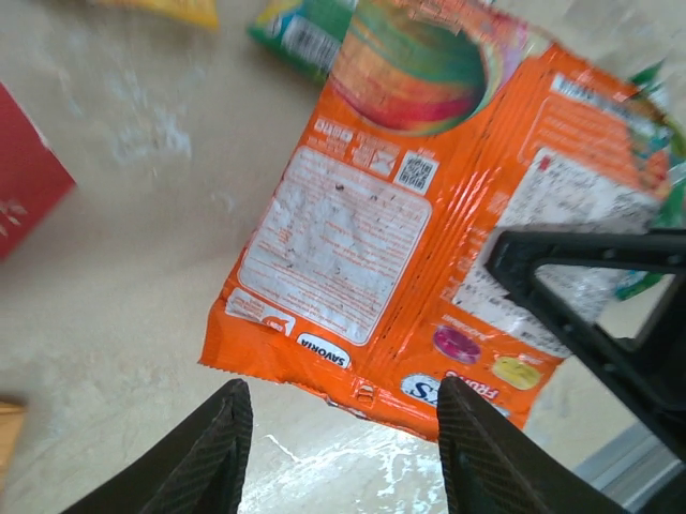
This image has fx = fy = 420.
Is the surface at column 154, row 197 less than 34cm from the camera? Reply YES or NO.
YES
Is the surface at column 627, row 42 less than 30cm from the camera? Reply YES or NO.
NO
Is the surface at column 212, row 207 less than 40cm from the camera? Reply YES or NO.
YES
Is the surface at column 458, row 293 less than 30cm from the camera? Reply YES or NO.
YES
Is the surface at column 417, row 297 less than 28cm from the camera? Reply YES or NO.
YES
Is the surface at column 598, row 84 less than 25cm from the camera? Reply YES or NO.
YES
